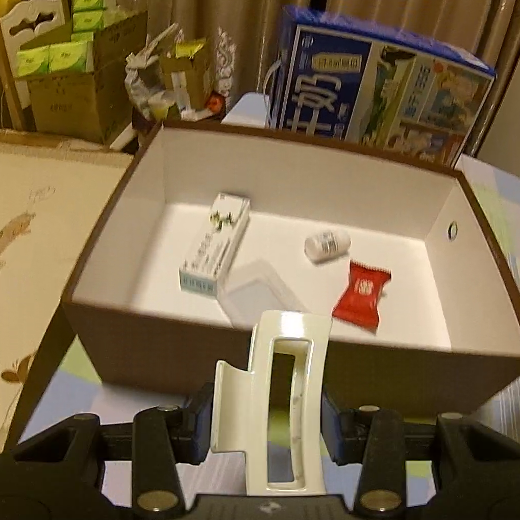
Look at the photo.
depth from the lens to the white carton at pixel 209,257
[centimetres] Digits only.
36.4
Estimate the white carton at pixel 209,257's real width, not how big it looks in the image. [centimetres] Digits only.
4.3
